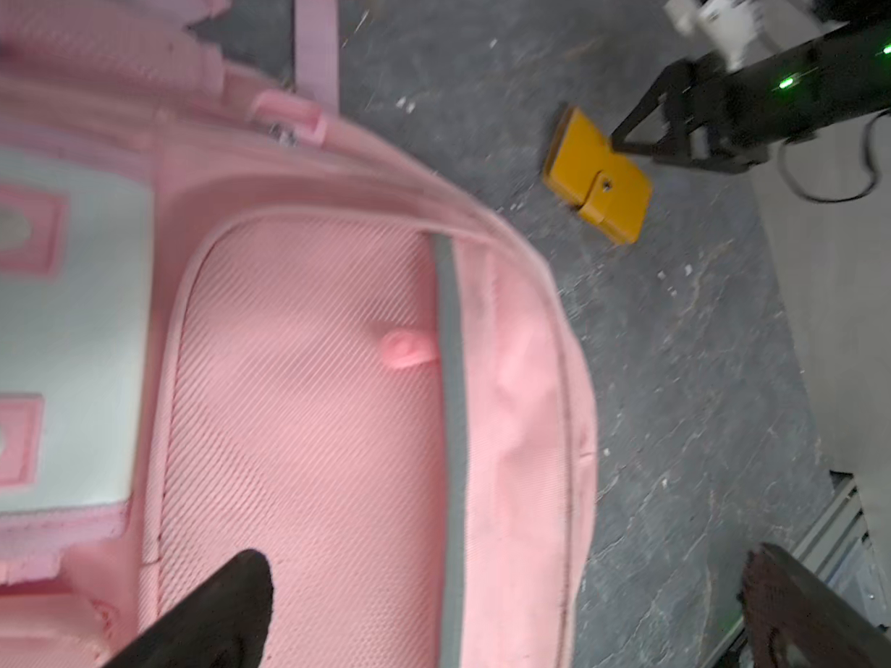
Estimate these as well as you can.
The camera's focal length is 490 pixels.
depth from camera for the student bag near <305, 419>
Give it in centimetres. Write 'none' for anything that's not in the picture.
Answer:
about 20.0 cm
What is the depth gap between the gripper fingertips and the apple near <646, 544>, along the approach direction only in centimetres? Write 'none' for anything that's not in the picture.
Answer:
none
